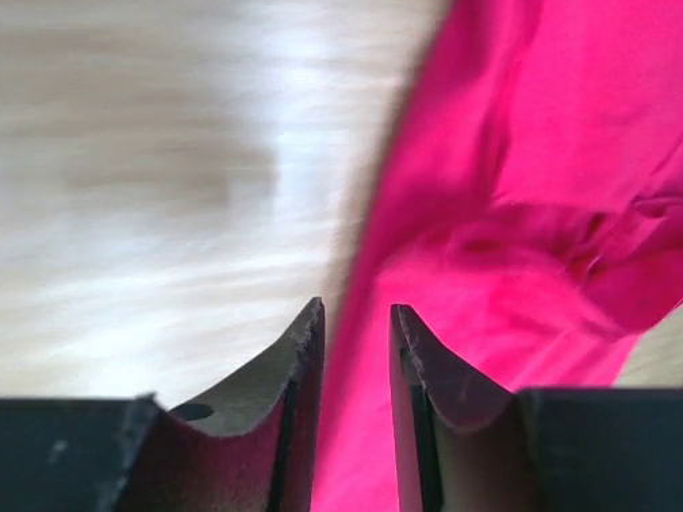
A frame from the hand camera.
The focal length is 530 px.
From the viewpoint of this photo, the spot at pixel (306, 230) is 18.2 centimetres away.
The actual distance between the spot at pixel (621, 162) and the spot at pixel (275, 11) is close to 16.4 centimetres.
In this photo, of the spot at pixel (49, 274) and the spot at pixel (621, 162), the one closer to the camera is the spot at pixel (49, 274).
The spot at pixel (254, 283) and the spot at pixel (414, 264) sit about 5.8 centimetres from each other.
